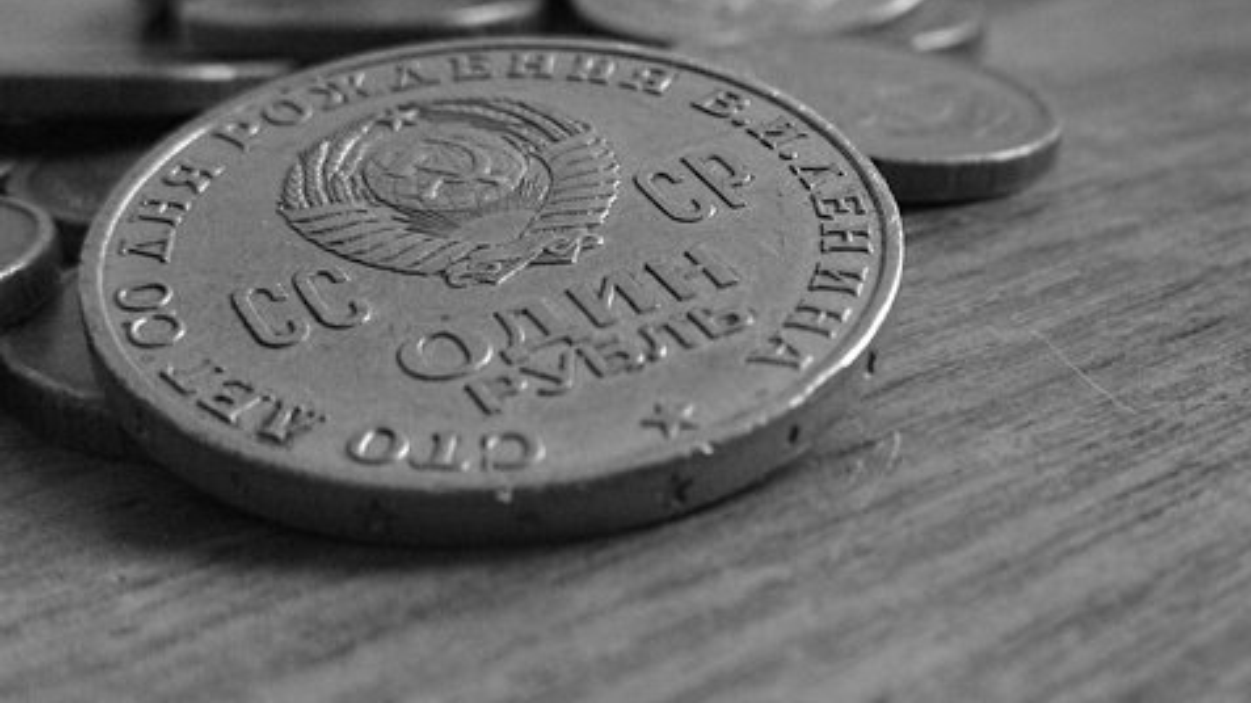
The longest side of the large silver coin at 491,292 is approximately 0.031 metres.
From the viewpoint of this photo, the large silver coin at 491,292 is 0.102 metres away.
